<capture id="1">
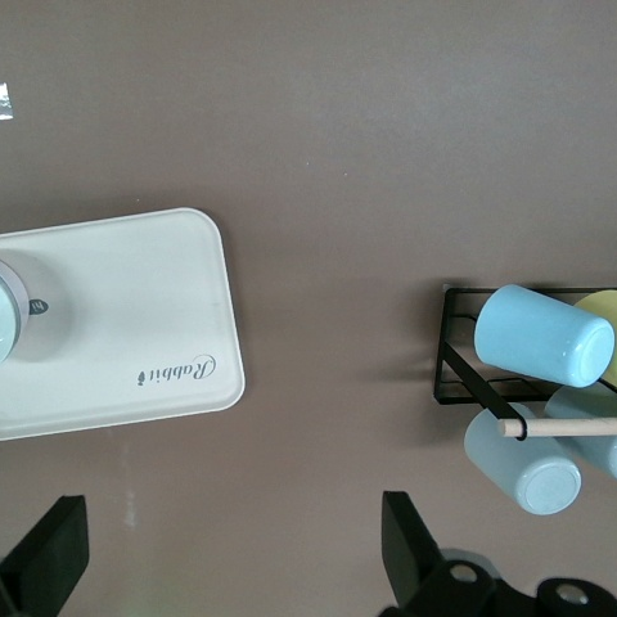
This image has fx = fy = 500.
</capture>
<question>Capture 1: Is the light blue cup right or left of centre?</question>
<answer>right</answer>
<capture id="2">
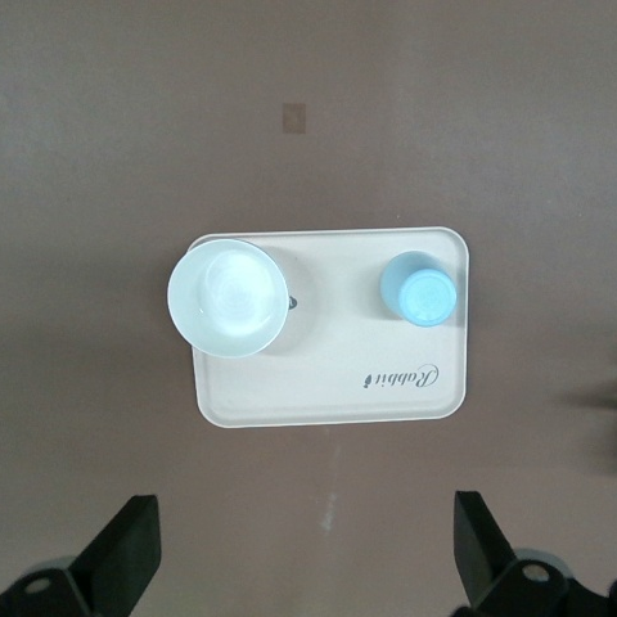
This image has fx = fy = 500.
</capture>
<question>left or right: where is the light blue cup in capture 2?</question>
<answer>right</answer>
